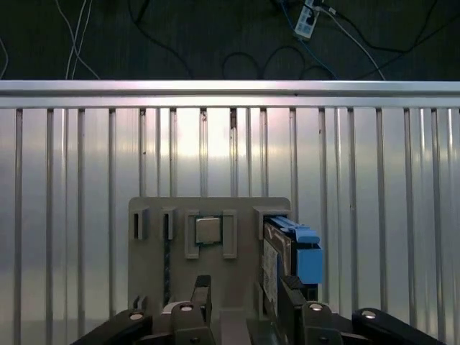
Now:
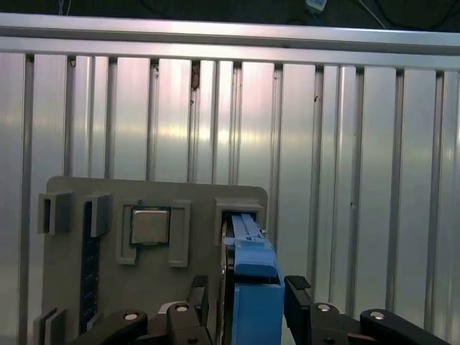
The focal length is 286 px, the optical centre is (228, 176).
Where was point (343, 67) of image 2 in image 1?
[338, 109]
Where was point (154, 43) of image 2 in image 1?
[202, 97]
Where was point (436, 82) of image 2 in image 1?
[404, 115]
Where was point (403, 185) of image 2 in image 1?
[386, 191]
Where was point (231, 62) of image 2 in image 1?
[258, 108]
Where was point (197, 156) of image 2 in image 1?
[237, 177]
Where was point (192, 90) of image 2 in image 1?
[231, 129]
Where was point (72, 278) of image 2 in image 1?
[150, 272]
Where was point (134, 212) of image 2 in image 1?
[197, 220]
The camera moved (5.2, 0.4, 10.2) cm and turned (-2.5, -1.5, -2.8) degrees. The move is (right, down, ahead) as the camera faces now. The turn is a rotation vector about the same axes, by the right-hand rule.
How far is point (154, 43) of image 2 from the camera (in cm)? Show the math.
Same point in image 1: (202, 97)
Lens distortion: small
Corrected for the turn = (202, 97) rotated by (2.5, 1.5, 2.8) degrees = (213, 83)
Disparity in x = 213 − 154 = 59 px
Pixels from centre = 213 − 228 = -15 px
Depth = (focal length × move right − pixels from centre × move ahead) ÷ disparity = (286 × 5.2 − (-15) × 10.2) ÷ 59 = (1487.2 − (-153)) ÷ 59 = 1640.2 ÷ 59 = 27.8 cm
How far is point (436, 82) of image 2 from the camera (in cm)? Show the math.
Same point in image 1: (404, 115)
Lens distortion: small
Corrected for the turn = (404, 115) rotated by (2.5, 1.5, 2.8) degrees = (419, 110)
Disparity in y = 110 − 82 = 28 px
Pixels from centre = 110 − 176 = -66 px
Depth = (focal length × move down − pixels from centre × move ahead) ÷ disparity = (286 × 0.4 − (-66) × 10.2) ÷ 28 = (114.4 − (-673.2)) ÷ 28 = 787.6 ÷ 28 = 28.1 cm
